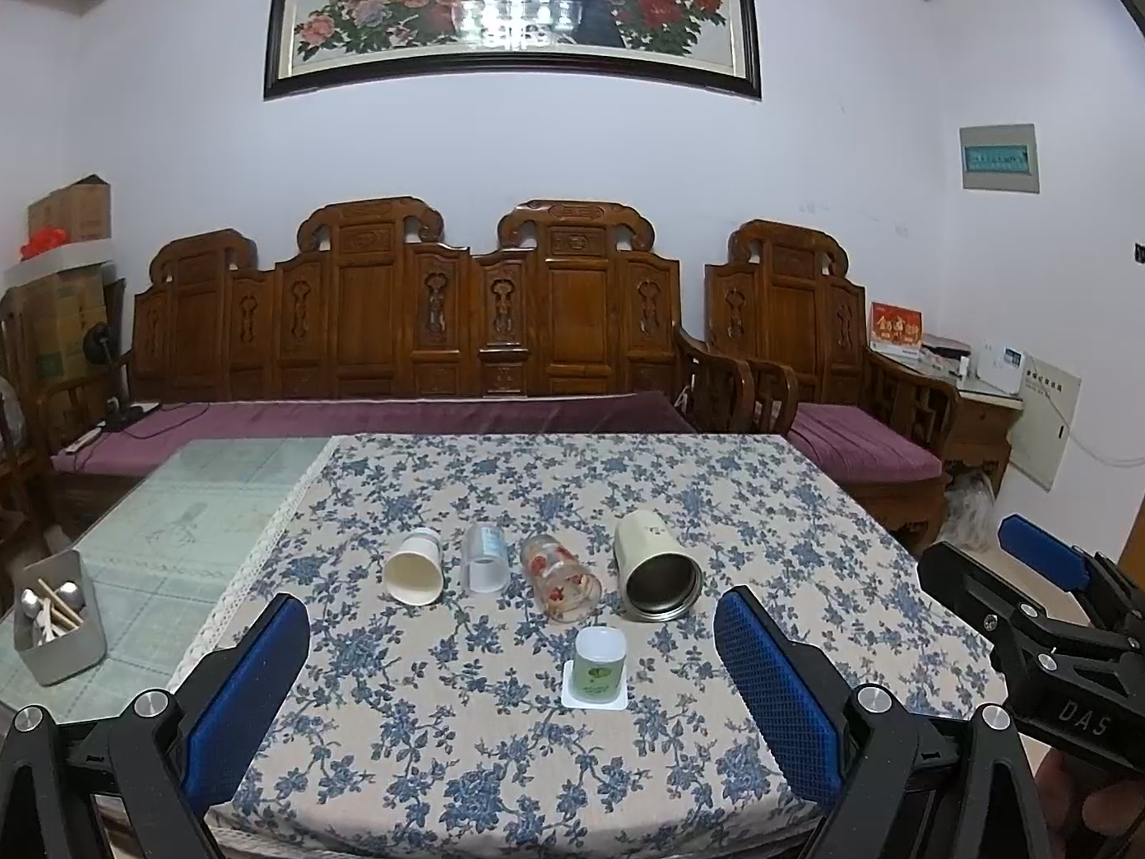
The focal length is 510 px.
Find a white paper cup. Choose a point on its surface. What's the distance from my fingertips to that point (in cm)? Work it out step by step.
Where the fingertips would meet: at (512, 584), depth ≈ 13.1 cm
White paper cup: at (414, 577), depth ≈ 55.5 cm
Ahead = object depth - fingertip depth = 55.5 - 13.1 = 42.4 cm
Right of the fingertips ≈ -11.2 cm
Down from the fingertips ≈ 10.7 cm
Total distance = √(ahead² + right² + down²) = √(42.4² + (-11.2)² + 10.7²) = 45.1 cm
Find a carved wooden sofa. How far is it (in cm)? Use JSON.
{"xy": [482, 338], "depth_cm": 163.8}
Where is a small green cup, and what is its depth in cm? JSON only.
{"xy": [599, 667], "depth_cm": 41.1}
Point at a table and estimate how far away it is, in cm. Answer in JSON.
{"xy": [803, 519], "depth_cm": 72.0}
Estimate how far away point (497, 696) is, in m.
0.44
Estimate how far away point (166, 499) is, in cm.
77.0
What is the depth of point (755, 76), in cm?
131.3
